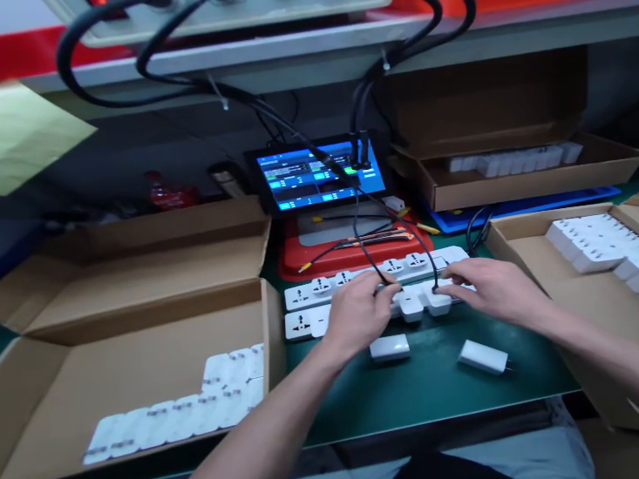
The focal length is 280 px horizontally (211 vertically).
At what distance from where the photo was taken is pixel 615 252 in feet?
1.293

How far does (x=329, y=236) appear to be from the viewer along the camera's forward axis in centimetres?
63.4

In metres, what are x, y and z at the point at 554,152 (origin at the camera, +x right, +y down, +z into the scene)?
(0.581, -0.287, 0.571)

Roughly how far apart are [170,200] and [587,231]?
916mm

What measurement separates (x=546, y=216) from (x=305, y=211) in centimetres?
54.2

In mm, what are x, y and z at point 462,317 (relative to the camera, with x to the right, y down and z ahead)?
(244, 177, 447)

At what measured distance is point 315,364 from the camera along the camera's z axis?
0.336 meters

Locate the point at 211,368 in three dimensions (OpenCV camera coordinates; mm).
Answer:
(-154, 254, 478)

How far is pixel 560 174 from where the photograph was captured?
0.469 meters

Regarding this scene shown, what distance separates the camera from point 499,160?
0.609 m

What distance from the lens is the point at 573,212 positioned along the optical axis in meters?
0.453

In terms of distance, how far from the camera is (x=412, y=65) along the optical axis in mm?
290

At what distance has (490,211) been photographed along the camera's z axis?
1.817 feet

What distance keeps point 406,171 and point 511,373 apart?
630 mm

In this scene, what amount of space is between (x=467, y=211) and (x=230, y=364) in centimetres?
59.4

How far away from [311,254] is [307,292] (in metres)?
0.111

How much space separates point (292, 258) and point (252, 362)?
0.254 meters

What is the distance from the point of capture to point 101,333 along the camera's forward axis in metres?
0.641
